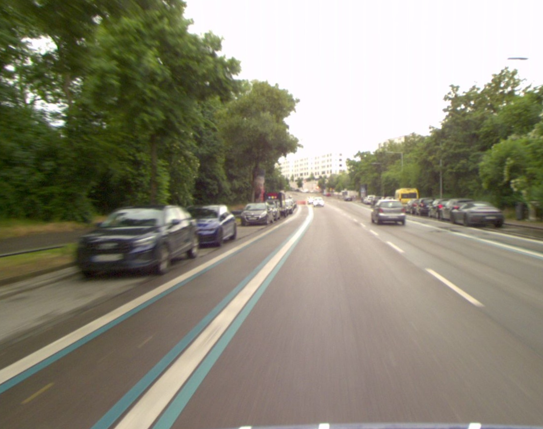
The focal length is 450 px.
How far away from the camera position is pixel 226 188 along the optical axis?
1956 inches

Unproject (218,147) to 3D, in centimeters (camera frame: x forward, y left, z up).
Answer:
(4628, 504, 688)

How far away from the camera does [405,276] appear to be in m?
8.83

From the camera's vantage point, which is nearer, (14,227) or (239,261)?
(239,261)

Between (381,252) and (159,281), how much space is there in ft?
20.5

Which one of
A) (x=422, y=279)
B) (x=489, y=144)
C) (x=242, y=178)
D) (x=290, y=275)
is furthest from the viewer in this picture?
(x=242, y=178)

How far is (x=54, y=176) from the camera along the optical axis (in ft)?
82.6

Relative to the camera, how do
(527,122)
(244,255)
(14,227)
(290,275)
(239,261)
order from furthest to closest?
1. (527,122)
2. (14,227)
3. (244,255)
4. (239,261)
5. (290,275)

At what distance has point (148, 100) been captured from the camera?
17.0 metres

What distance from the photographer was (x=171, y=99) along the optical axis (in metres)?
18.5

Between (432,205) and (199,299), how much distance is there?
94.1ft

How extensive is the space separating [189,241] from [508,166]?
17298 mm

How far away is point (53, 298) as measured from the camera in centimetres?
880

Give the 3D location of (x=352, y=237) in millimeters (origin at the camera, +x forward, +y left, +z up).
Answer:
(17586, -3363, -912)

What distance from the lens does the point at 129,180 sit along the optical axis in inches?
1164

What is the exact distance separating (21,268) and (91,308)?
385cm

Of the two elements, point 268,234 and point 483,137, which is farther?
point 483,137

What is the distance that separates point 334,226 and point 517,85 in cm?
2595

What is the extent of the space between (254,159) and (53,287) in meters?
34.2

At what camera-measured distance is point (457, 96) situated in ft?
135

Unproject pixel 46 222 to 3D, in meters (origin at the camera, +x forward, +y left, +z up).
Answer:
(23.37, 10.72, -0.36)

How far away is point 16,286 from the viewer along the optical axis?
9425 mm

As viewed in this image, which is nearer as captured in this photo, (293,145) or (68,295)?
(68,295)
